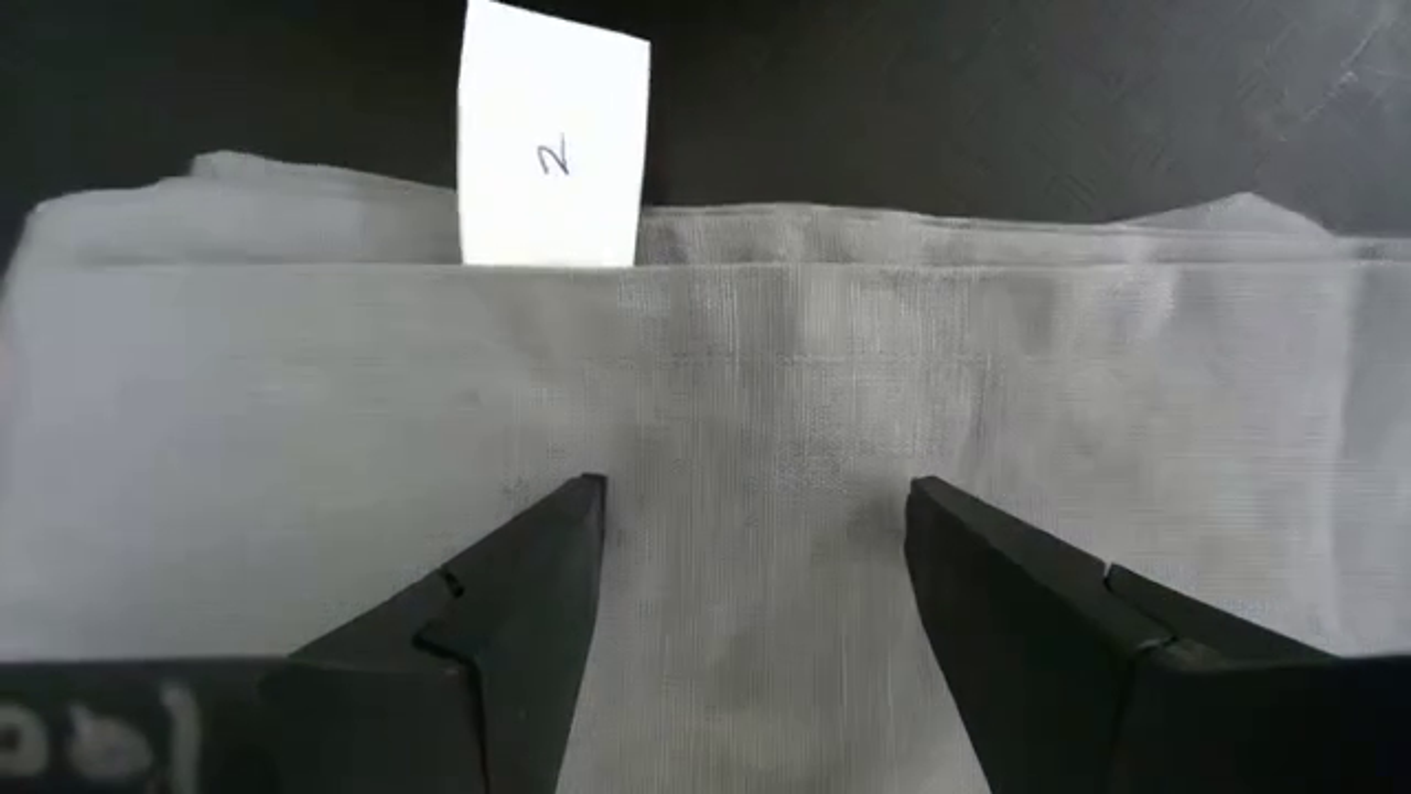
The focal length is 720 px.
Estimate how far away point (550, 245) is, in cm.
10.7
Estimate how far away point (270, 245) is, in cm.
11.6
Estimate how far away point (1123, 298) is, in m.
0.12
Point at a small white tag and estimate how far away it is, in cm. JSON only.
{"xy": [556, 73], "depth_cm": 10.0}
